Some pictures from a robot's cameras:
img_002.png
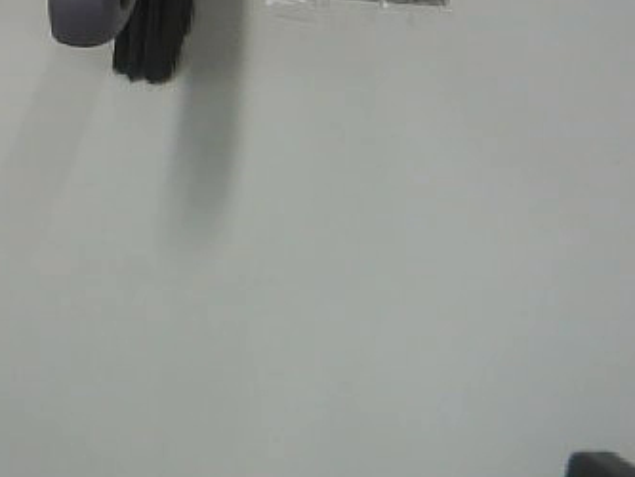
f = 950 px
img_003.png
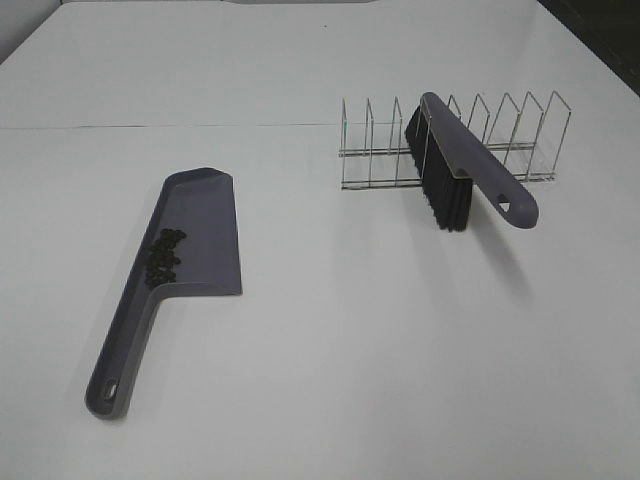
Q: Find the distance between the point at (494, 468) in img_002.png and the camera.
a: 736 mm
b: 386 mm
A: b: 386 mm
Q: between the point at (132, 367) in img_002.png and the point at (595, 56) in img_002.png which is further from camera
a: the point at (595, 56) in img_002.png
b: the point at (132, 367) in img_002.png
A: a: the point at (595, 56) in img_002.png
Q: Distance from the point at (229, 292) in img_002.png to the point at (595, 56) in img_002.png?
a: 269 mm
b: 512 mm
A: a: 269 mm
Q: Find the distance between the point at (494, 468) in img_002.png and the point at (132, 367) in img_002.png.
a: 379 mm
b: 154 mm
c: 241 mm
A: b: 154 mm
